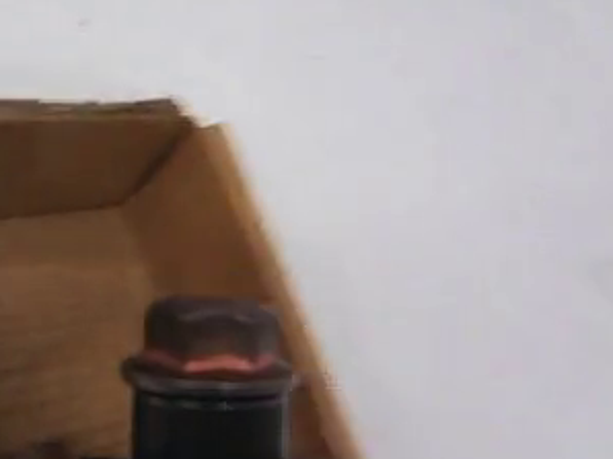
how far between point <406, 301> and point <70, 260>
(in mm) Estimated: 95 millimetres.
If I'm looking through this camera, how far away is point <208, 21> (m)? 0.288 metres or so.
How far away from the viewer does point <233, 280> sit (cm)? 21.5 centimetres, roughly.
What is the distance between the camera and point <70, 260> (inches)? Point <70, 260> sits about 9.0 inches away.
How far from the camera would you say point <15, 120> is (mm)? Depth: 196 millimetres.
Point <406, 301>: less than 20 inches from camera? yes
